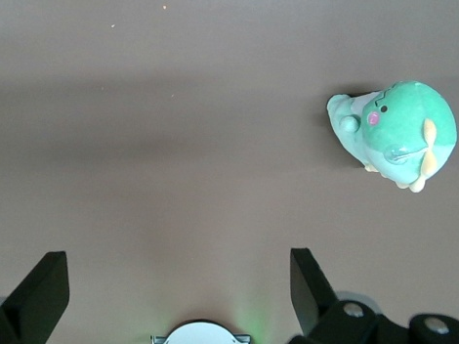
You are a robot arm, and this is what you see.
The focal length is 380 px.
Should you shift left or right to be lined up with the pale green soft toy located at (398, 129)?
Right.

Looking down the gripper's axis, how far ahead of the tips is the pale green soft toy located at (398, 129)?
10.4 in.

